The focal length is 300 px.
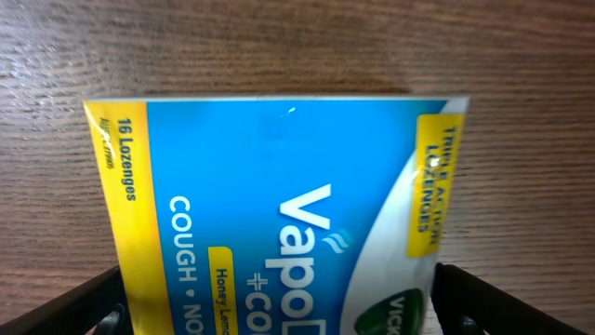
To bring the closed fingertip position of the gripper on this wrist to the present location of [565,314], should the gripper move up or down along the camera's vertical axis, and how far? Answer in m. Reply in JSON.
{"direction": "down", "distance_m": 0.026}

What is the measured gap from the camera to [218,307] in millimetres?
73

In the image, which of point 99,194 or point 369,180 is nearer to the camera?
point 369,180

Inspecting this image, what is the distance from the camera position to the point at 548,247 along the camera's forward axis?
4.48 inches

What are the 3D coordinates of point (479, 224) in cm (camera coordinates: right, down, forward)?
(6.7, 2.1, 10.8)

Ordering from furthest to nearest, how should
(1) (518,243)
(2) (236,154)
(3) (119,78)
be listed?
(1) (518,243) → (3) (119,78) → (2) (236,154)

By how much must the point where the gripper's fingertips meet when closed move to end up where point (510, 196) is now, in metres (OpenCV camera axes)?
(0.077, -0.024, 0.011)

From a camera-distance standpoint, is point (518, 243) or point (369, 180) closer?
point (369, 180)

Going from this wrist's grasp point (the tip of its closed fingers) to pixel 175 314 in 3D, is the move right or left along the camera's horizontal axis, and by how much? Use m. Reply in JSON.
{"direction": "left", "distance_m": 0.029}

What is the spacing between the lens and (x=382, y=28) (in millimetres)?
86

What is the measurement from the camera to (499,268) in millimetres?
115

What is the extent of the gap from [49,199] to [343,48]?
0.099m

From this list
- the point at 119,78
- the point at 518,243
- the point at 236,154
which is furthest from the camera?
the point at 518,243

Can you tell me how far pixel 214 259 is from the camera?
0.069 metres

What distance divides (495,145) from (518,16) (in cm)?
3.9

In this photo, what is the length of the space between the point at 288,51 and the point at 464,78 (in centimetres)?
5.5

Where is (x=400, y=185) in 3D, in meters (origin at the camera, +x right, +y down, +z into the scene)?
(0.023, 0.004, 0.067)

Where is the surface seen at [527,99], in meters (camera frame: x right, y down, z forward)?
(0.075, -0.022, 0.096)

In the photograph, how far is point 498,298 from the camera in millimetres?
68

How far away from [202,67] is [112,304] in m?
0.068

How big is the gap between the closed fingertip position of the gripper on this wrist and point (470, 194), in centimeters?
6.7

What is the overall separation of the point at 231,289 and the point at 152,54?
2.60 inches

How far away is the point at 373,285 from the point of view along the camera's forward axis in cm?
7.4

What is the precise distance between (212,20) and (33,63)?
0.050m

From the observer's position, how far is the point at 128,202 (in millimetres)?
65

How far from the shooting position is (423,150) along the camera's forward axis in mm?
66
